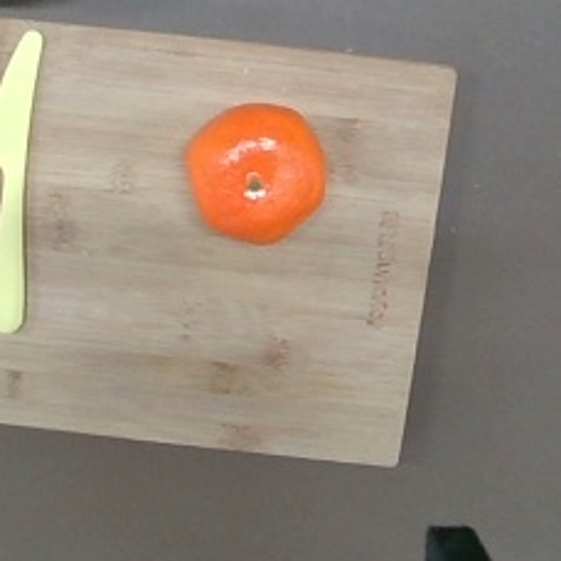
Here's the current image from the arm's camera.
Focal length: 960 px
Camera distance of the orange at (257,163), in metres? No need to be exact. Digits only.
0.48
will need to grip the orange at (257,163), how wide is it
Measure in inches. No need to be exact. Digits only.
3
